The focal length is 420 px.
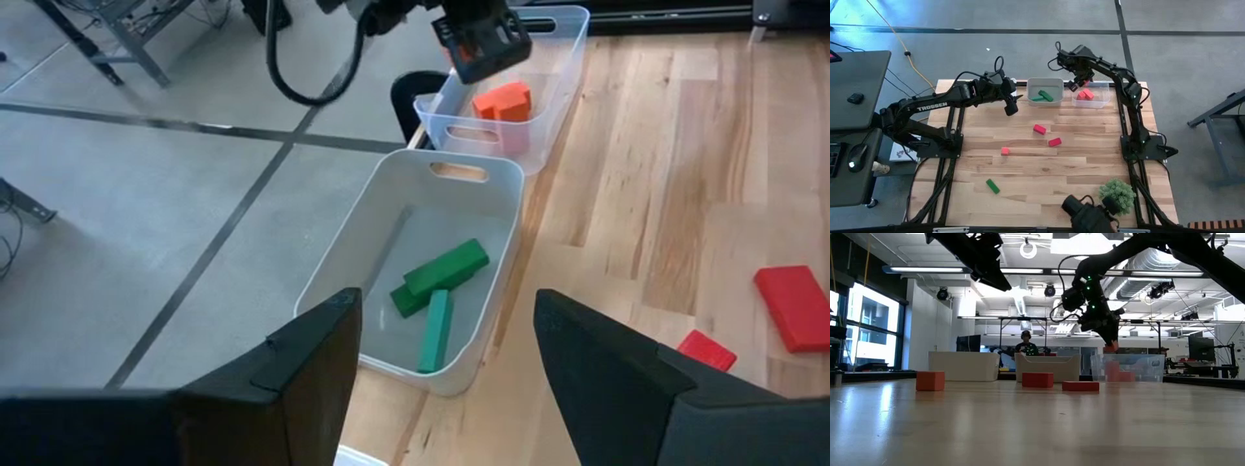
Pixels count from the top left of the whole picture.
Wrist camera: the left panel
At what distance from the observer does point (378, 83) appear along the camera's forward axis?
2366 millimetres

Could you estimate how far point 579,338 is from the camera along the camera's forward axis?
8.5 cm

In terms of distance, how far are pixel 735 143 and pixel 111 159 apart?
10.688 feet

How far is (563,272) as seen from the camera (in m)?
0.373

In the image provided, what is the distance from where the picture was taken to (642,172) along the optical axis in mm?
410

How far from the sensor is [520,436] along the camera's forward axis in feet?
1.003

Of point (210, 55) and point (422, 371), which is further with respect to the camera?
point (210, 55)

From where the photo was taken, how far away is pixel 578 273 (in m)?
0.368

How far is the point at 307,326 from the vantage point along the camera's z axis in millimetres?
80

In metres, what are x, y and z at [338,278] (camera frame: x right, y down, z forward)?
(-0.070, 0.037, 0.368)

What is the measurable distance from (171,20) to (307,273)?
3321 millimetres

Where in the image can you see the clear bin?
(391, 272)

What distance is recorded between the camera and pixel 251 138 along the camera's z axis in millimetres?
2397

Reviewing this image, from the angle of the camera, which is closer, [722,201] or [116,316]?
[722,201]

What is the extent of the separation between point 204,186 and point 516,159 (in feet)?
7.257

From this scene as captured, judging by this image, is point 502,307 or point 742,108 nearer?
point 502,307

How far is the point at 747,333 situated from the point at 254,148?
239.0cm

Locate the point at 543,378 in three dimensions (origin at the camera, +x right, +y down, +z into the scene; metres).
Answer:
(0.097, 0.110, 0.325)
